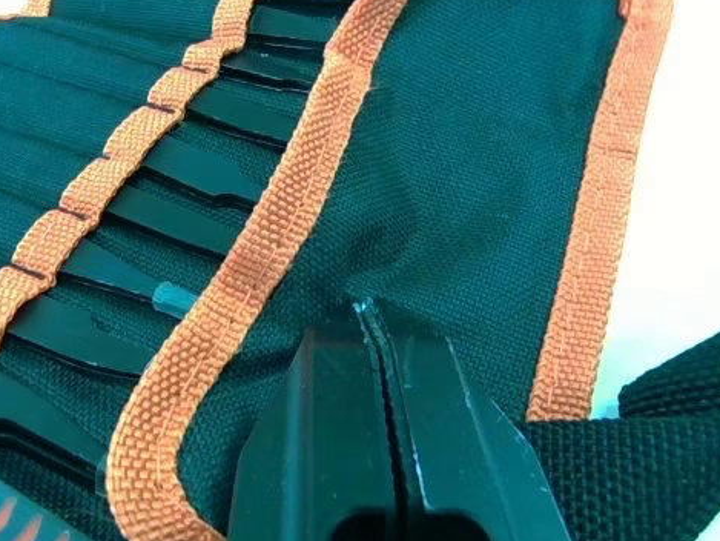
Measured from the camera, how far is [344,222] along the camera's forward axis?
0.339 feet

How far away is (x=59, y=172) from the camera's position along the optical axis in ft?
0.375

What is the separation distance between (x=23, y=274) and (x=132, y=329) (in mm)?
22

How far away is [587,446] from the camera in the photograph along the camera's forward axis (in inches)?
3.27

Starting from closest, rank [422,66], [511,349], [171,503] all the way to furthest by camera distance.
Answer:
[171,503] < [511,349] < [422,66]

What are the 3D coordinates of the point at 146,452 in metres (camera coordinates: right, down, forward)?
(-0.029, 0.025, 0.079)

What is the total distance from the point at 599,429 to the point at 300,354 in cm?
4.2

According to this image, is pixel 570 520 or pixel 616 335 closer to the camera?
pixel 570 520

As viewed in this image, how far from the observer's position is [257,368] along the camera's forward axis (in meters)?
0.090

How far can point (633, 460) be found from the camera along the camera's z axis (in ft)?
0.267

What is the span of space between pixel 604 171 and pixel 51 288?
10.2 cm

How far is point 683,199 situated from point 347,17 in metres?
0.072

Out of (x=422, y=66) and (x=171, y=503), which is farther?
(x=422, y=66)

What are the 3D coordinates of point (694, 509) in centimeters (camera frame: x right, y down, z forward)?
(4.3, 3.1, 8.1)

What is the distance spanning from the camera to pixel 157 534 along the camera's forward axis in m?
0.074

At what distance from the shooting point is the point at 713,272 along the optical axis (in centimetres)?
10.7

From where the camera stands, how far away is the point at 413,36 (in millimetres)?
121

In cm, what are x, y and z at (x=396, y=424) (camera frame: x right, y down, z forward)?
(0.4, 1.7, 6.5)

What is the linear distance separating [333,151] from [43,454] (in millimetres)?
67

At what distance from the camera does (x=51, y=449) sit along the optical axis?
0.082 meters

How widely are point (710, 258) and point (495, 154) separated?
41 millimetres

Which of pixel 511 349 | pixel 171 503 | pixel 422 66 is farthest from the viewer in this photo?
pixel 422 66

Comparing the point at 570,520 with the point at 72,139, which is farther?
the point at 72,139
